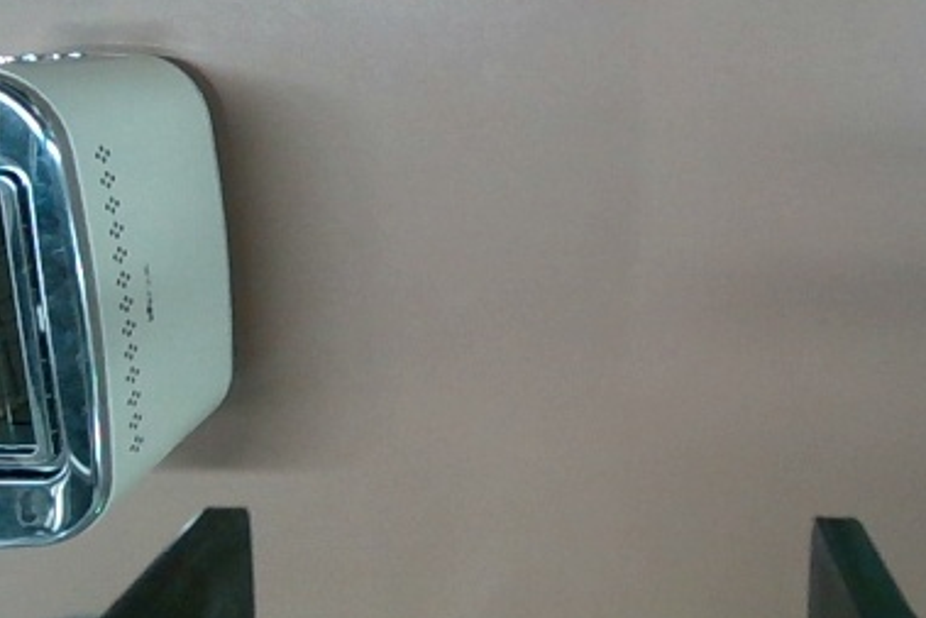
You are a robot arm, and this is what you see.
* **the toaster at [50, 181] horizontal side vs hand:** Left
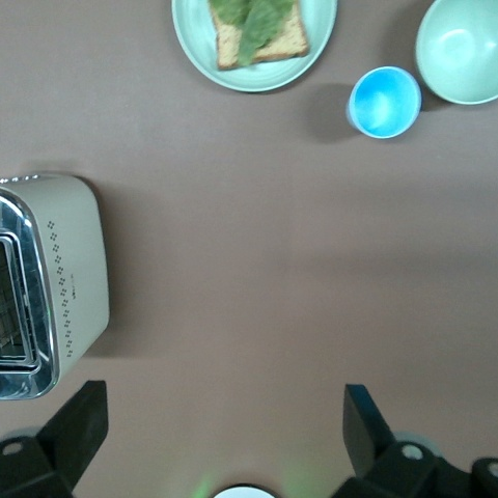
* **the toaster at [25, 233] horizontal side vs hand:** Left
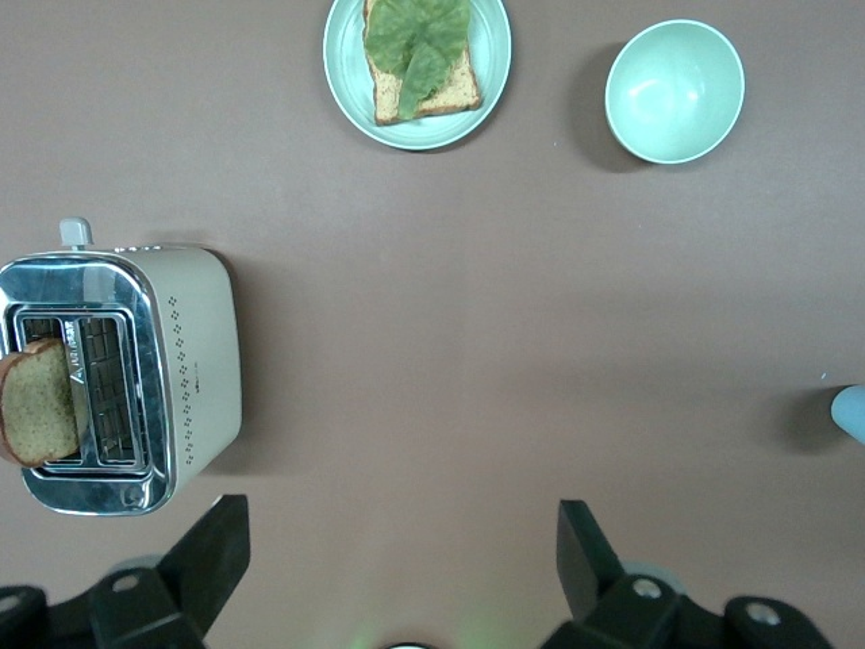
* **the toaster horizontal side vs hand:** Left
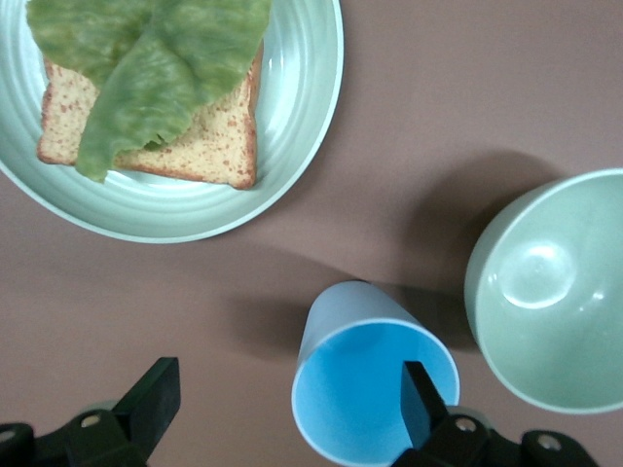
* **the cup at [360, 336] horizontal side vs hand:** Right
